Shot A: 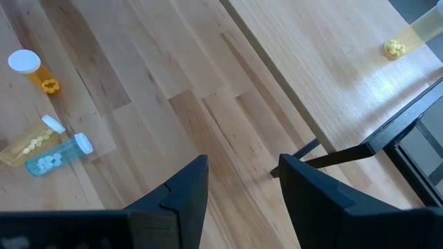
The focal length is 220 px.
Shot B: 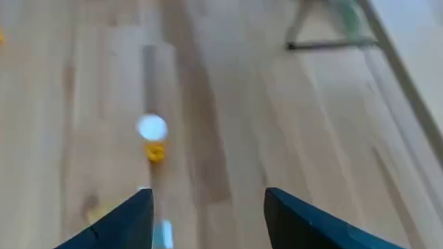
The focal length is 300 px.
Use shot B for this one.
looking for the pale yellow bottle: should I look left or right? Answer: left
